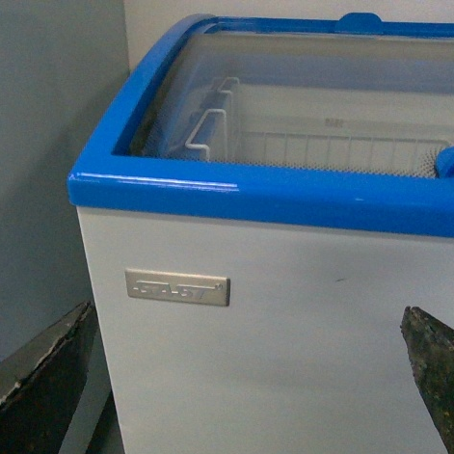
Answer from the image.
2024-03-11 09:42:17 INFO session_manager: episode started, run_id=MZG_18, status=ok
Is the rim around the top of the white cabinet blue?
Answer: Yes, the rim around the top is blue.
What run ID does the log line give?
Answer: MZG_18
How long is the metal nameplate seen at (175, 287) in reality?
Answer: Maybe 74 millimeters.
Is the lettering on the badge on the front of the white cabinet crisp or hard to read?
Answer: Hard to read
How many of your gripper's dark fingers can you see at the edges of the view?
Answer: Two dark gripper fingers are visible.
